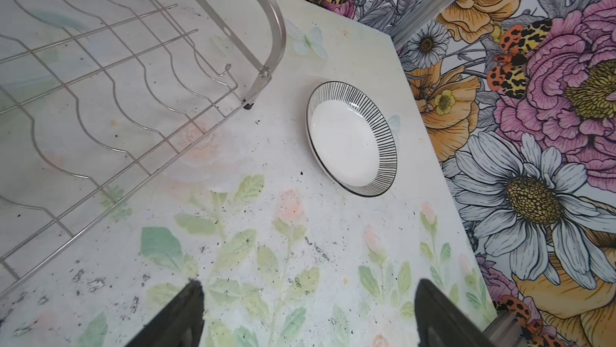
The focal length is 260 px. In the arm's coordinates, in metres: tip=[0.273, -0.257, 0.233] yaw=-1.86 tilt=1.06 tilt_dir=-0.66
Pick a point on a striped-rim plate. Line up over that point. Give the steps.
Striped-rim plate: at (351, 139)
Going straight down, the gripper lands at: (192, 295)
Gap right in the picture ≈ 0.234 m
Gap up in the picture ≈ 0.244 m
Picture right, in the arm's axes = (cos(yaw), sin(yaw)) = (cos(-1.86), sin(-1.86)) = (-0.285, -0.958)
Picture up, in the arm's axes = (-sin(yaw), cos(yaw)) = (0.958, -0.285)
Move = gap right × picture right + gap up × picture up = 0.234 × (-0.285, -0.958) + 0.244 × (0.958, -0.285) = (0.167, -0.294) m
Target = tip + move = (0.273, -0.257) + (0.167, -0.294) = (0.440, -0.551) m
Distance to move = √(0.167² + (-0.294)²) = 0.338 m
Lined up before moving (within 0.02 m)? 0.338 ≥ 0.02, so no
